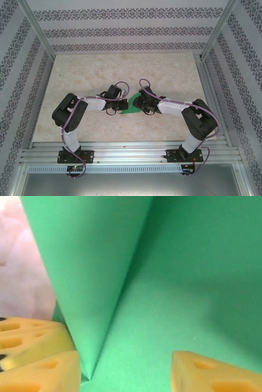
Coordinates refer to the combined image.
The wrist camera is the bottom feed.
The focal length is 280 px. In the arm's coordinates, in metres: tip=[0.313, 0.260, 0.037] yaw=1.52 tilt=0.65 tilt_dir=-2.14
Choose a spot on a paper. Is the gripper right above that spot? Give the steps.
Paper: at (232, 247)
Spot straight below the gripper: (165, 332)
Error right in the picture ≈ 0.025 m
Error up in the picture ≈ 0.037 m
Picture right, in the arm's axes = (cos(yaw), sin(yaw)) = (cos(1.52), sin(1.52)) = (0.051, 0.999)
Picture up, in the arm's axes = (-sin(yaw), cos(yaw)) = (-0.999, 0.051)
Move = error right × picture right + error up × picture up = 0.025 × (0.051, 0.999) + 0.037 × (-0.999, 0.051) = (-0.036, 0.027) m
Target = tip + move = (0.313, 0.260) + (-0.036, 0.027) = (0.277, 0.287) m
Distance to move = √((-0.036)² + 0.027²) = 0.045 m
Lined up (within 0.02 m)? 0.045 ≥ 0.02, so no
